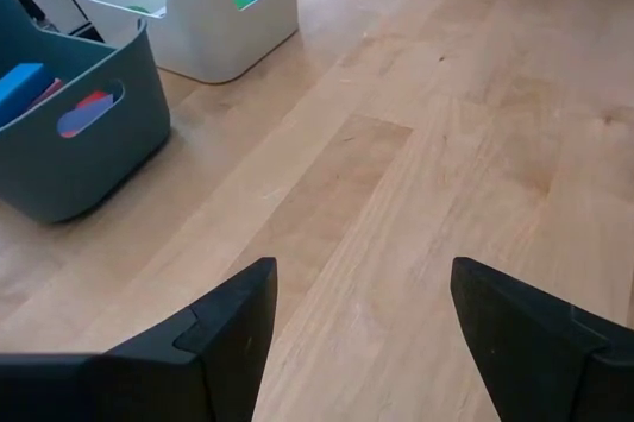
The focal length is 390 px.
- range to the trays located at (x=120, y=155) from gripper tips: 212 mm
